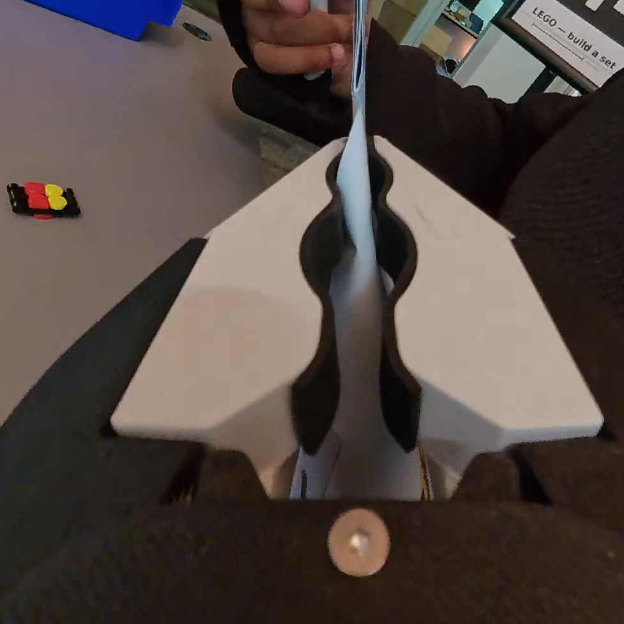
[request] Next: pixel [504, 384] or pixel [20, 20], which is closer to the camera?
[reply] Pixel [504, 384].
[request] What's the depth of pixel [331, 469] in this frame in cm? Roughly is fine.
[reply] Depth: 17 cm.
[request] How far is pixel [331, 469] away from pixel [414, 56] in cm? Roughly is fine.
[reply] About 33 cm.
[request] Pixel [414, 56] or pixel [258, 375]: which one is nearer the camera?
[reply] Going with pixel [258, 375].
[request] which of pixel [447, 600] and pixel [325, 99] does the camera see from farther away
[reply] Pixel [325, 99] is farther.
